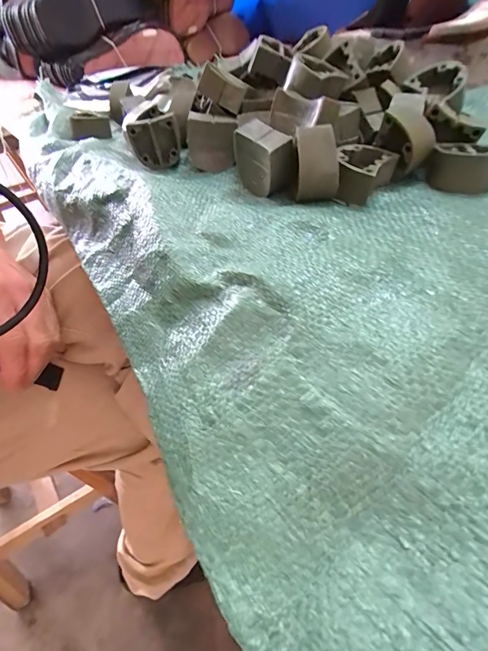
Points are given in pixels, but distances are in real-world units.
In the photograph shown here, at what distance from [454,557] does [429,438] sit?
0.112ft

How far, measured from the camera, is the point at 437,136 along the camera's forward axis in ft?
0.82

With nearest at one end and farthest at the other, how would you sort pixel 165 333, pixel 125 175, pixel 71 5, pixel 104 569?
1. pixel 165 333
2. pixel 125 175
3. pixel 71 5
4. pixel 104 569

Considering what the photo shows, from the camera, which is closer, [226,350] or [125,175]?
[226,350]

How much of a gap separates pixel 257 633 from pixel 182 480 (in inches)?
2.09

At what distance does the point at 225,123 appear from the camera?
28.6 centimetres

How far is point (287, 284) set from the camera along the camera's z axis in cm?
16.5

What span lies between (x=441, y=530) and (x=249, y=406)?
0.07 m

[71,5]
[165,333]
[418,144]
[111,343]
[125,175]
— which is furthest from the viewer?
[71,5]

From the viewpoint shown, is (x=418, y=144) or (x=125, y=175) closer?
(x=418, y=144)

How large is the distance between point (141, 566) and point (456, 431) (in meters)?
0.61

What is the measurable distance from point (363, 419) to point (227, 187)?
0.22 metres

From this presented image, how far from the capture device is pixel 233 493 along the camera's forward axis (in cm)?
12.5

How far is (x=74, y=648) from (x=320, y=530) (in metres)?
0.80

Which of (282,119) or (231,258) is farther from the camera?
(282,119)

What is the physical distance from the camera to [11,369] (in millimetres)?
267

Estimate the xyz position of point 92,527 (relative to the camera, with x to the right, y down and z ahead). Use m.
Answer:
(-0.342, 0.454, 0.755)

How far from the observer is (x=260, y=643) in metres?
0.10

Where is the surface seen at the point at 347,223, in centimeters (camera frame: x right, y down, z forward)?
(6.5, -6.4, 21.0)

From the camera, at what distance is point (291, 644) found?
3.70 inches

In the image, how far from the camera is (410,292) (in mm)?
157

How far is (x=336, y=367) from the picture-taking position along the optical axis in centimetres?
13.9

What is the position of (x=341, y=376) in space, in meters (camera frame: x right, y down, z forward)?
(0.039, 0.021, 0.135)
